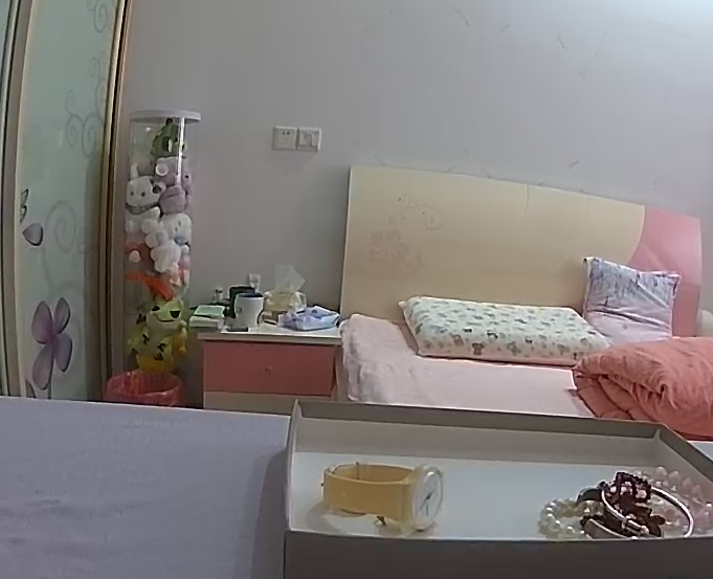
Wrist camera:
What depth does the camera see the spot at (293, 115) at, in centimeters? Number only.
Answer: 231.0
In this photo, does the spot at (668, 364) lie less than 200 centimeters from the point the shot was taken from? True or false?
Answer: true
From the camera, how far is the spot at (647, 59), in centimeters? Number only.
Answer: 238.3
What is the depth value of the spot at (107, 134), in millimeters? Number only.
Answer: 2185
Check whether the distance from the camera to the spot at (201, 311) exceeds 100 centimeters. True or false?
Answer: true
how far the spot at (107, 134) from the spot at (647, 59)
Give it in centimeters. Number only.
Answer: 212.7
